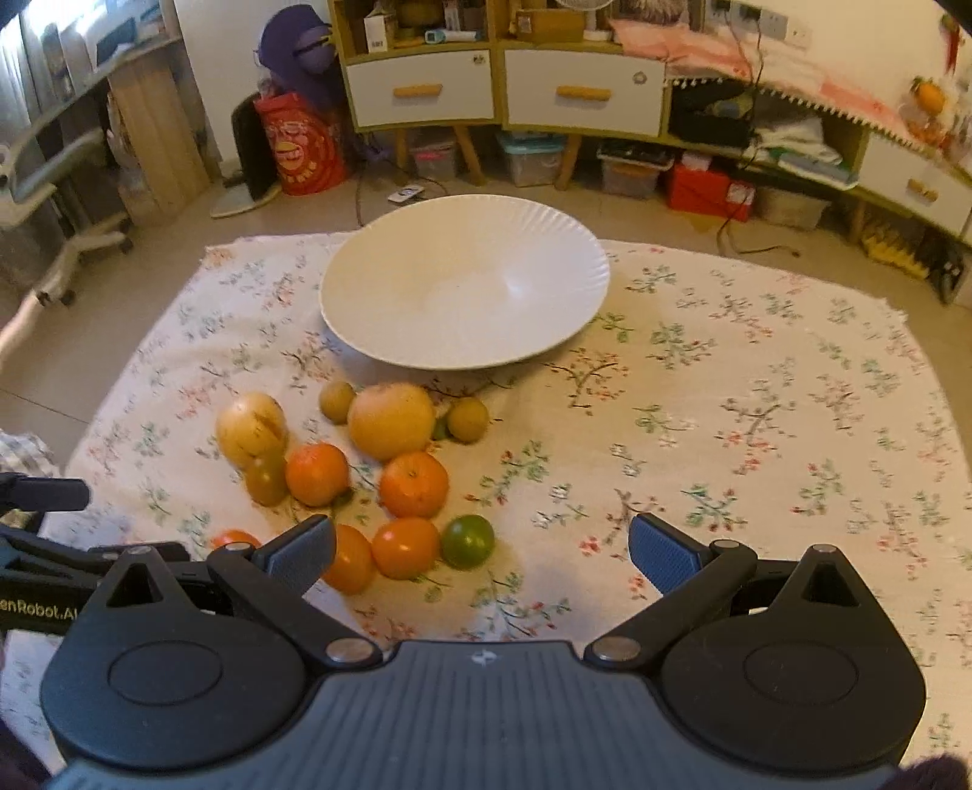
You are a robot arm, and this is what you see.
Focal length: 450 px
For a two-finger grasp, how wide is the green tomato at (467, 538) in cm? No need to be exact. around 3 cm
Any idea how wide the large orange at (413, 487) is in cm? No need to be exact. around 4 cm
Looking at this photo, what's the depth of the green tomato at (467, 538) in cm? No need to be exact. around 22 cm
Of the white ribbed plate and the red bag at (305, 141), which sits deeper in the scene? the red bag
Compute the depth of the large orange at (413, 487) in camera coordinates. I need it in cm. No need to be exact. around 23 cm
